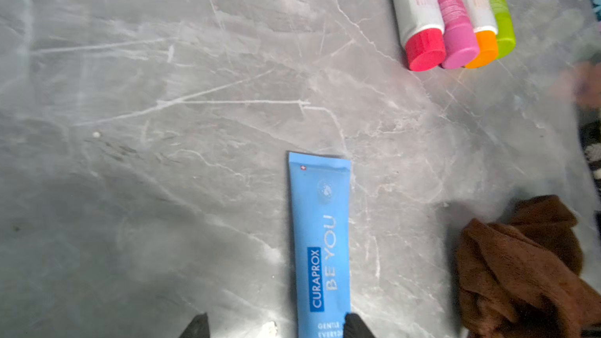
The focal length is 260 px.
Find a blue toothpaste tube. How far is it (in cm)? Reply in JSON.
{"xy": [321, 177], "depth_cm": 17.2}
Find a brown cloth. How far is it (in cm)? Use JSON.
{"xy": [528, 302], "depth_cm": 17.4}
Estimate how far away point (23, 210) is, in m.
0.120
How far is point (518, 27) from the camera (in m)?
0.324
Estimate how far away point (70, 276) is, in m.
0.122
